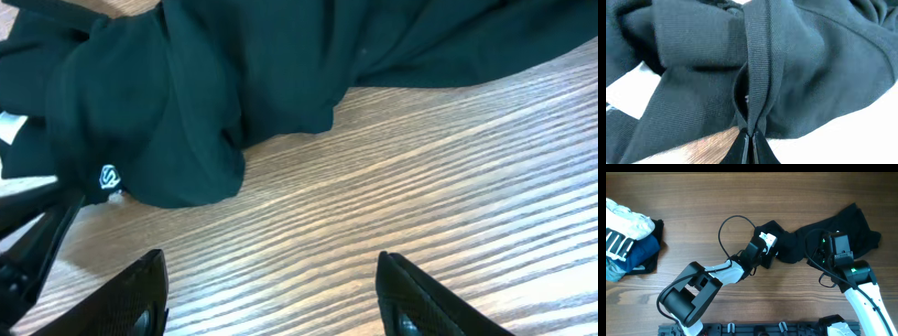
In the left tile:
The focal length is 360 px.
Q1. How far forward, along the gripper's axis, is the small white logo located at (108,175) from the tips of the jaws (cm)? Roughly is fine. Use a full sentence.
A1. Measured along the approach axis, the fingertips are short of the small white logo located at (108,175) by 13 cm.

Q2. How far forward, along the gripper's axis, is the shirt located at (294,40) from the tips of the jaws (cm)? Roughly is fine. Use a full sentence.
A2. Measured along the approach axis, the fingertips are short of the shirt located at (294,40) by 15 cm.

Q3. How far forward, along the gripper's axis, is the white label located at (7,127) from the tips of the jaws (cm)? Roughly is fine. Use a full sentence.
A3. Measured along the approach axis, the fingertips are short of the white label located at (7,127) by 17 cm.

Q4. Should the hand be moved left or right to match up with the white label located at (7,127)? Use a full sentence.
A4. Horizontally, the white label located at (7,127) is offset from the gripper to the left.

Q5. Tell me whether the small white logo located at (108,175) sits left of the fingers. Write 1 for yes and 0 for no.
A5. 1

